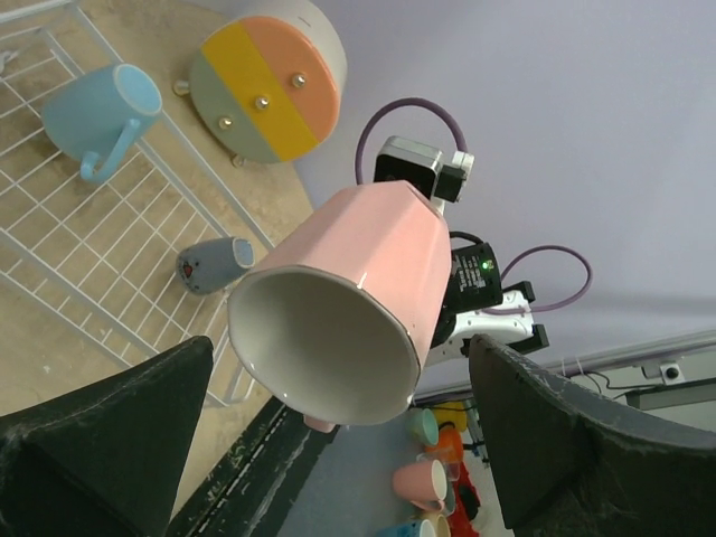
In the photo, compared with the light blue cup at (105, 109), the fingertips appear lower.
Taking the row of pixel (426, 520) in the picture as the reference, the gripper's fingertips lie above it.
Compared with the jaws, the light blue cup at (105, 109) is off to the left.
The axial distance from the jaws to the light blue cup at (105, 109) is 33.8 cm.
